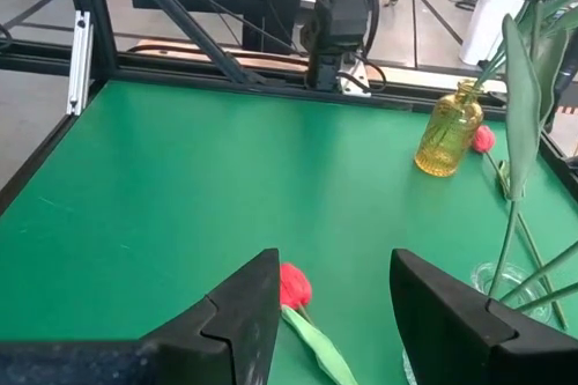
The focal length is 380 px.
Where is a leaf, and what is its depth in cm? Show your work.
Pixel: (523, 87)
Edges: (508, 108), (539, 107)
Apparent size = √((539 - 508)² + (108 - 107)²) = 31 px
Actual size ≈ 1.7 cm
Depth = focal length × actual size / apparent size = 380 × 1.7 / 31 = 20.8 cm
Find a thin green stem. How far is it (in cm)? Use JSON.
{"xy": [516, 202], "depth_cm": 22.4}
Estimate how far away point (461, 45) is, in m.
3.377
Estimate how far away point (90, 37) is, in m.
0.558
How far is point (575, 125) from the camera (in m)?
2.601
